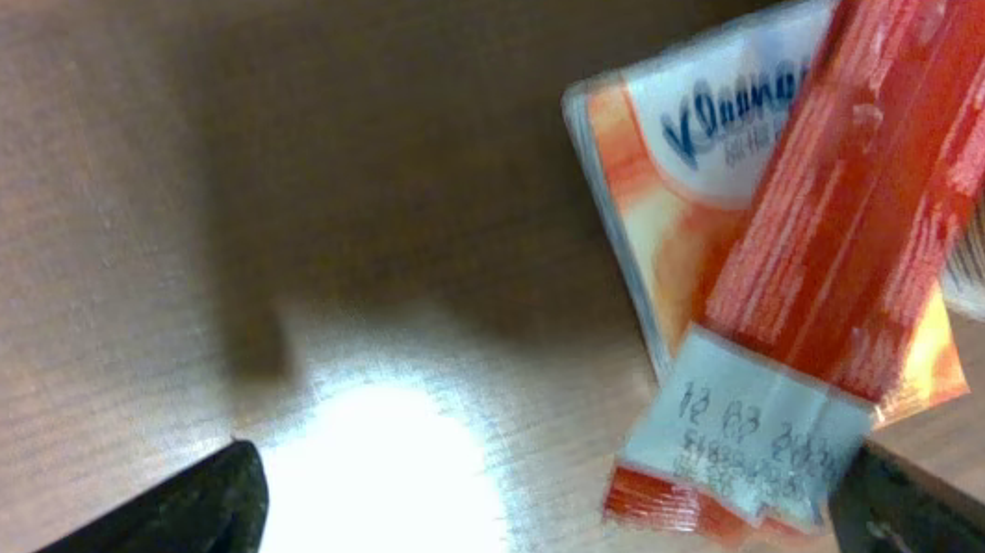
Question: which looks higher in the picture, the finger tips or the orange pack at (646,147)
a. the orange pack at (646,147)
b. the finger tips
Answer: a

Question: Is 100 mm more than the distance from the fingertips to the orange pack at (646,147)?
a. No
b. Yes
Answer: b

